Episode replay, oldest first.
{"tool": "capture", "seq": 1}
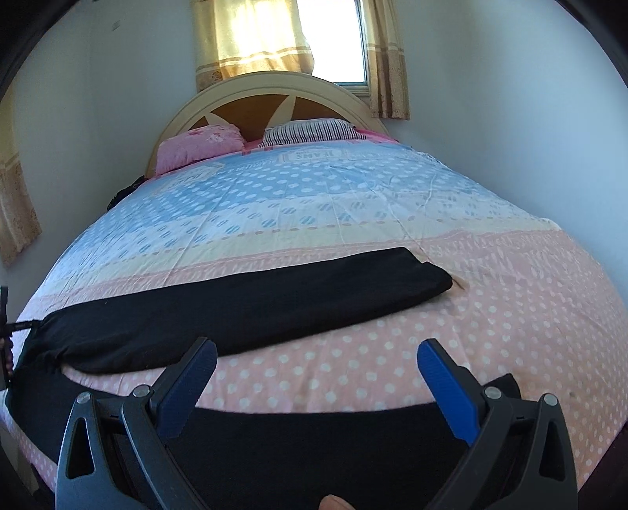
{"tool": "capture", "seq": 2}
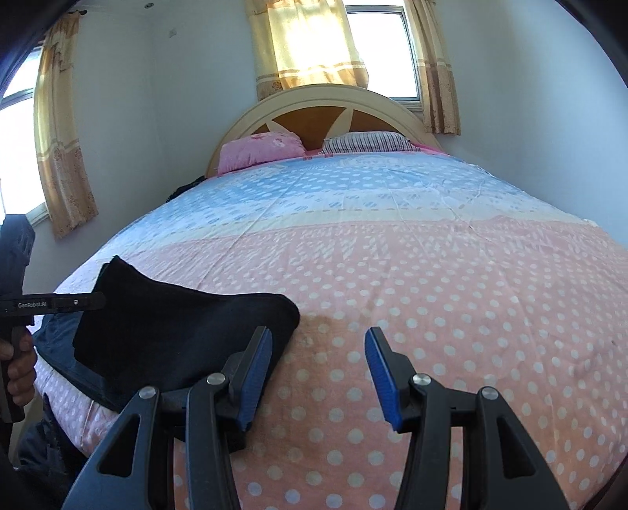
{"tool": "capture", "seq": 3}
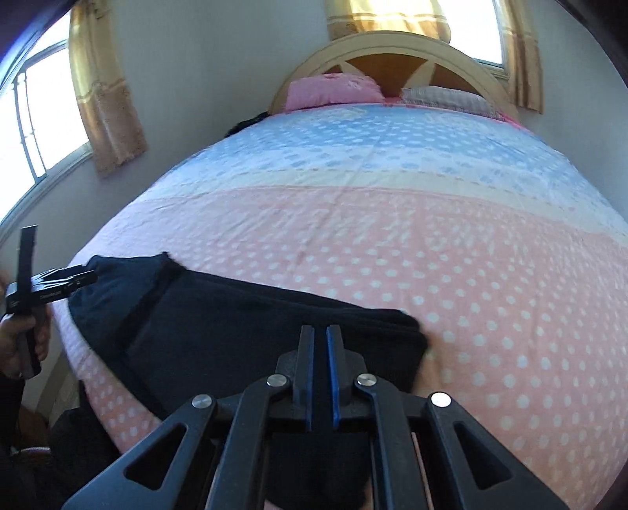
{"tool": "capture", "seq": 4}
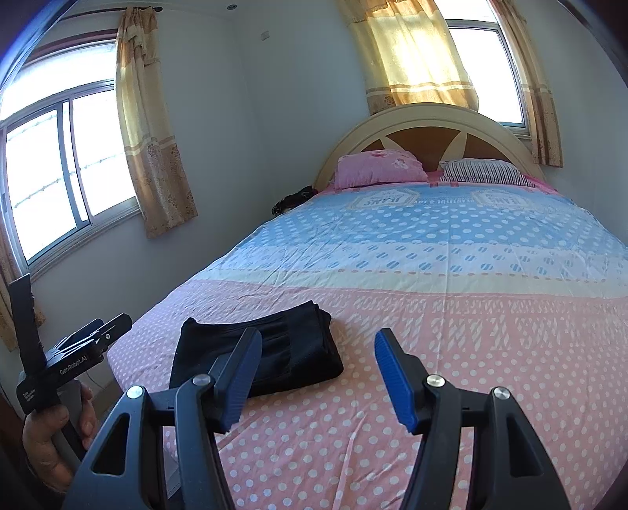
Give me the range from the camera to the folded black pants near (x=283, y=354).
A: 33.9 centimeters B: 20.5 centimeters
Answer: A
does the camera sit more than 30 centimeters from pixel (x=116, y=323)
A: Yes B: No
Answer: B
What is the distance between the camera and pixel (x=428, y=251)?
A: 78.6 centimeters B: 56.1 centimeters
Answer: B
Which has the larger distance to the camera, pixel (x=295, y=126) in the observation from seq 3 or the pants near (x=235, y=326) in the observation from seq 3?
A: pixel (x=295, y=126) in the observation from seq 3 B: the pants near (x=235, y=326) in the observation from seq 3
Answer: A
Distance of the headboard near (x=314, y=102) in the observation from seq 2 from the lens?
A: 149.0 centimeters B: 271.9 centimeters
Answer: A
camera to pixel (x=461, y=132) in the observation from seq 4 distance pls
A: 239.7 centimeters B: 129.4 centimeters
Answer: B
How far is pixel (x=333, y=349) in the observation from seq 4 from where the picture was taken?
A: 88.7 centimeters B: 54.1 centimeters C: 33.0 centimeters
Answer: C
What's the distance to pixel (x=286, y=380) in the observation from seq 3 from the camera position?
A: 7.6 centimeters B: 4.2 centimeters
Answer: A
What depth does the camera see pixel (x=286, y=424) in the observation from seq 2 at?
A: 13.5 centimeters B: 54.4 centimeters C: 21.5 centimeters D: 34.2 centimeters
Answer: A
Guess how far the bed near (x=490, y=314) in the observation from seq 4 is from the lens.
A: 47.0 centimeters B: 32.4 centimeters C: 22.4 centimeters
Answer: B
